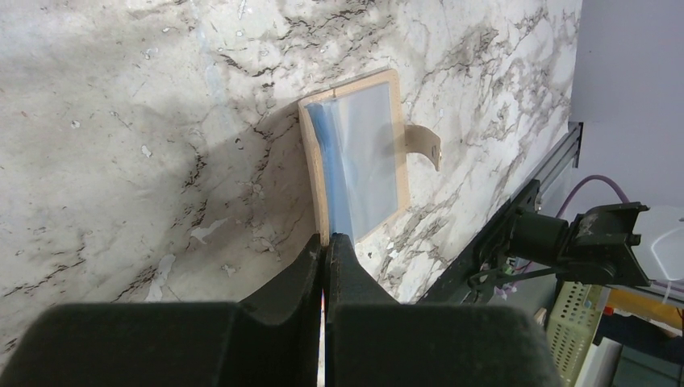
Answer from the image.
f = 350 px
Looking through the camera, the surface at (149, 63) is about 13.1 cm away.
For the surface at (553, 259) versus the surface at (615, 62), closer to the camera is the surface at (553, 259).
The surface at (615, 247) has a depth from the camera of 35.3 cm.
Of the surface at (445, 18) and the surface at (50, 52), nearest the camera position is the surface at (50, 52).
Going straight from the surface at (615, 247) to the surface at (445, 18) covers 28.8 cm.
